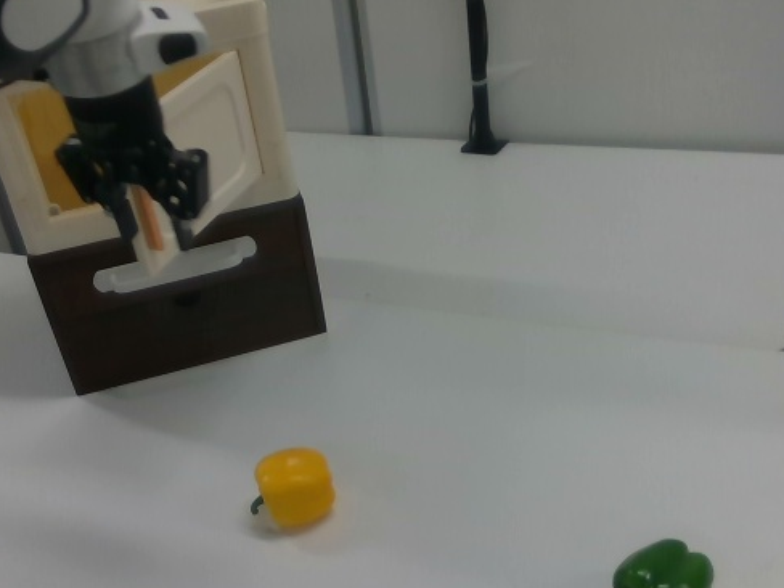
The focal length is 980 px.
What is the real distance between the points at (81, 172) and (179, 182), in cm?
9.0
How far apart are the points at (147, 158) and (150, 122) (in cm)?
3.8
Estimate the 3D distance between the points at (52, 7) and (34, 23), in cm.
1.8
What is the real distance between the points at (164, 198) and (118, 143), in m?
0.071
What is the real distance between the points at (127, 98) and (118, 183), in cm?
11.5
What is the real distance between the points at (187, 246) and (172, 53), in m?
0.192
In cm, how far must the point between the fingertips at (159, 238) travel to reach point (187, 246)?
3.5
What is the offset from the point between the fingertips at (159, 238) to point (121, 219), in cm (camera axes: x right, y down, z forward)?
-3.3, -1.6, -1.6
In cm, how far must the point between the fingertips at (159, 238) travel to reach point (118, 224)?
4.1
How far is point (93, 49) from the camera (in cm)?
74.3
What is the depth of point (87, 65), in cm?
75.1
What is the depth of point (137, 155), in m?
0.844
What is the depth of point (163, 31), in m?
0.772
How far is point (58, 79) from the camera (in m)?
0.768
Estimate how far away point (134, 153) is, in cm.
84.4
